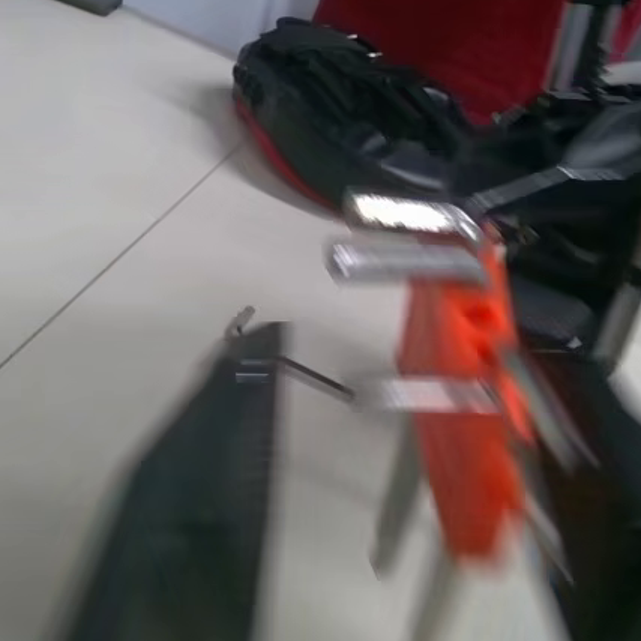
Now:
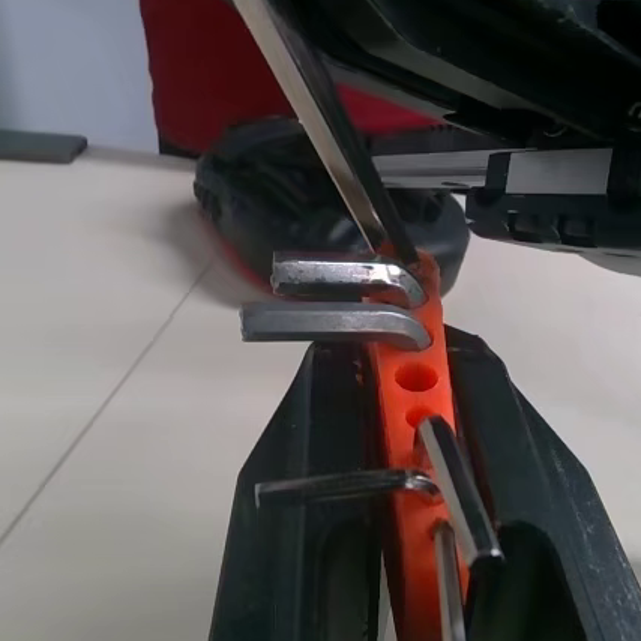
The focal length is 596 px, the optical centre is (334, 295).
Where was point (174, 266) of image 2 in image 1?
[206, 139]
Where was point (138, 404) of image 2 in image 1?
[170, 245]
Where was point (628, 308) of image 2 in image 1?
hidden
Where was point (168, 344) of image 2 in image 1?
[198, 204]
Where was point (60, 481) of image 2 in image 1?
[100, 287]
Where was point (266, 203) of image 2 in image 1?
[311, 102]
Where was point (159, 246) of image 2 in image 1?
[193, 118]
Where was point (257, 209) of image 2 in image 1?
[302, 105]
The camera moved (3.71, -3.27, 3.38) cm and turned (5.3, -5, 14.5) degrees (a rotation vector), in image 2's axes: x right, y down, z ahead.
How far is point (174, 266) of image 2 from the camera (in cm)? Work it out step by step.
Match in image 1: (206, 139)
Lens distortion: small
Corrected for the turn = (206, 139) rotated by (-5.3, 5, -14.5) degrees = (234, 227)
Disparity in x = 234 - 174 = 60 px
Pixels from centre = 234 - 334 = -100 px
Depth = (focal length * move right - pixels from centre * move ahead) / disparity = (596 * 3.71 - (-100) * 3.38) / 60 = (2211.16 - (-338)) / 60 = 2549.16 / 60 = 42.5 cm
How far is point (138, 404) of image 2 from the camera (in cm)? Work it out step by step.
Match in image 1: (170, 245)
Lens distortion: small
Corrected for the turn = (170, 245) rotated by (-5.3, 5, -14.5) degrees = (224, 335)
Disparity in x = 224 - 138 = 86 px
Pixels from centre = 224 - 334 = -110 px
Depth = (focal length * move right - pixels from centre * move ahead) / disparity = (596 * 3.71 - (-110) * 3.38) / 86 = (2211.16 - (-371.8)) / 86 = 2582.96 / 86 = 30.0 cm
